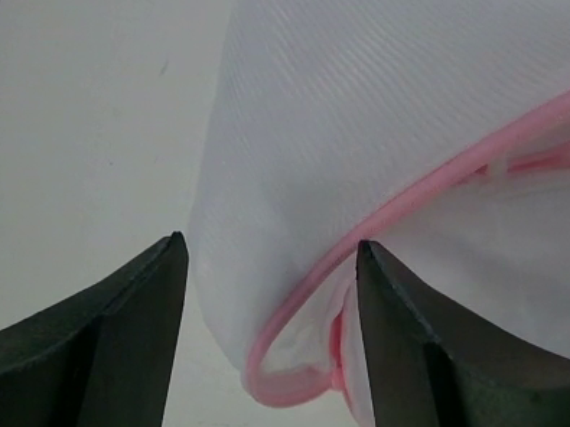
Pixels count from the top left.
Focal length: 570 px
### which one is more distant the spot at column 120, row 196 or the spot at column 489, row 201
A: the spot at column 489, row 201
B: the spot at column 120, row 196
B

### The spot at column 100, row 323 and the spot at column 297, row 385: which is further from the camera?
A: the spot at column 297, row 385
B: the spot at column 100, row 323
A

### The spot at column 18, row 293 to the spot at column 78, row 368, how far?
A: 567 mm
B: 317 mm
B

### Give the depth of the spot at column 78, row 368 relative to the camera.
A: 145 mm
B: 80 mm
B

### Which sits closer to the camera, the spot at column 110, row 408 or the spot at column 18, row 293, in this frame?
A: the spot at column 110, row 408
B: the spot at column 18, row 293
A

